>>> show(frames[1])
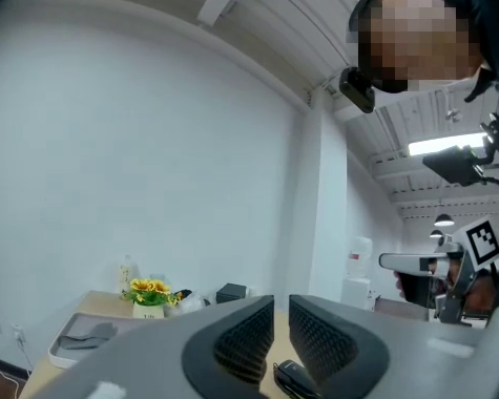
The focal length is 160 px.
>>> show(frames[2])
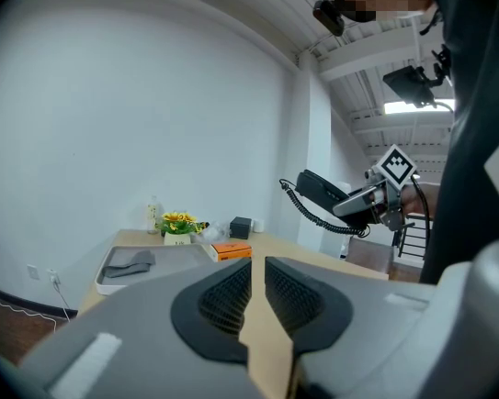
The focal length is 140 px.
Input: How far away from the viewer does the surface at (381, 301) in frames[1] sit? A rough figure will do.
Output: 2.3 m.
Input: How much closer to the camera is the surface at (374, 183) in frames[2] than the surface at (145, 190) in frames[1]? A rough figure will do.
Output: 0.6 m.
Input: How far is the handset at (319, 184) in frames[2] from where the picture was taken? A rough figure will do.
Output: 0.3 m.
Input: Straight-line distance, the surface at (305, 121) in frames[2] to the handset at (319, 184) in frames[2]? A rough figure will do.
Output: 1.3 m.
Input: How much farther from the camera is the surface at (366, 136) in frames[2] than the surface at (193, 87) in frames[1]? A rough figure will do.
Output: 1.6 m.
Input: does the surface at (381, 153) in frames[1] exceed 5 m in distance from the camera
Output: No.
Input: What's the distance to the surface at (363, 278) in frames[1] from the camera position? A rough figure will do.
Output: 1.3 m.
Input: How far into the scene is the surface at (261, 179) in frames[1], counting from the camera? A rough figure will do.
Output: 1.2 m.
